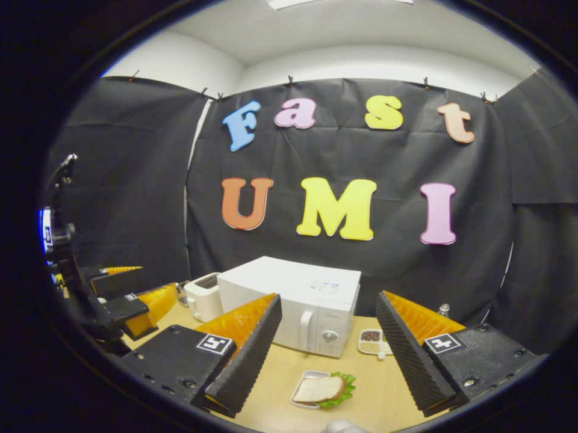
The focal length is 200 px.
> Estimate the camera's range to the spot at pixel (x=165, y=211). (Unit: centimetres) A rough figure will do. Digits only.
98
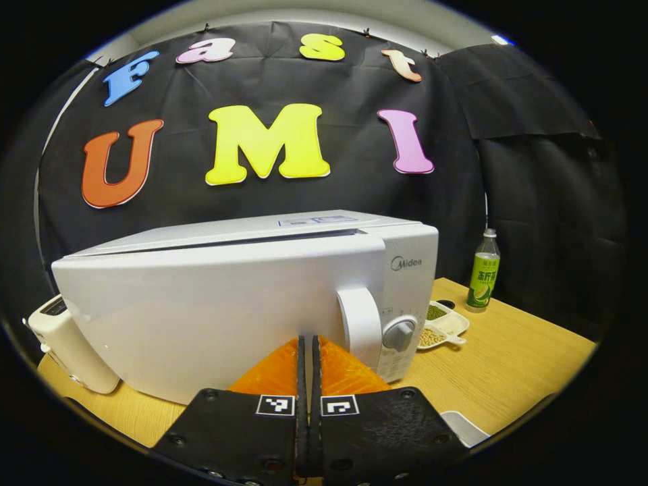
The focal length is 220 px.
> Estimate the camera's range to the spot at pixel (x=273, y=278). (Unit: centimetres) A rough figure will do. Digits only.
13
